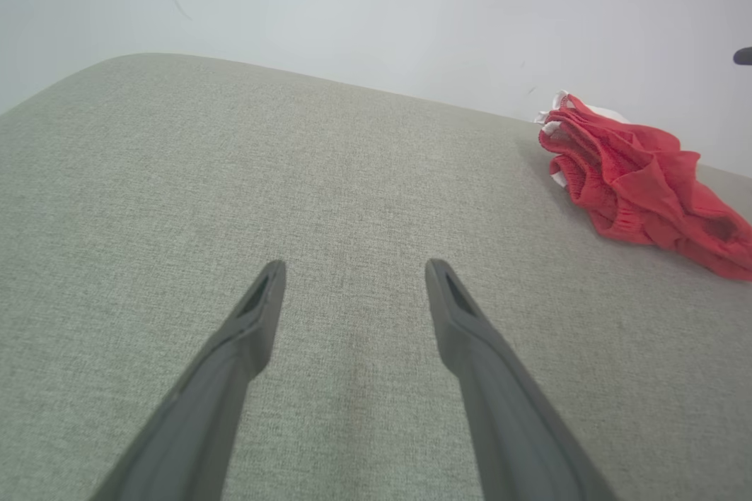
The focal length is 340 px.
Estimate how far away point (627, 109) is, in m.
0.591
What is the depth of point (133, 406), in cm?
15.0
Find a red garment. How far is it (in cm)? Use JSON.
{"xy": [622, 162], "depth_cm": 26.1}
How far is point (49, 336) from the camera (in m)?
0.161
